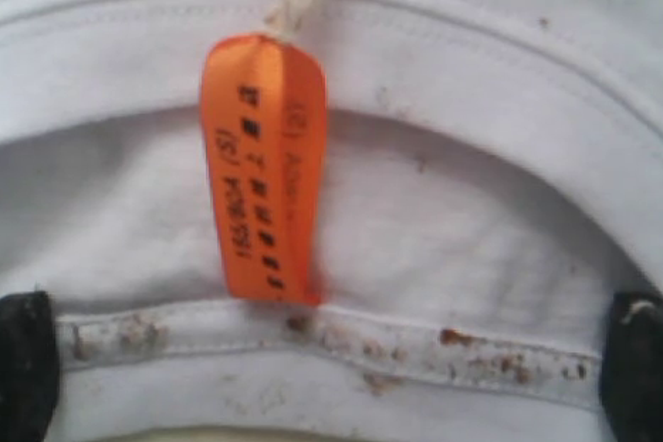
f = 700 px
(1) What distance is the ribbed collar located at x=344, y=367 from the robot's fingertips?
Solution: The gap is 0.6 cm.
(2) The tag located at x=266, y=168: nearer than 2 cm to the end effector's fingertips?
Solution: nope
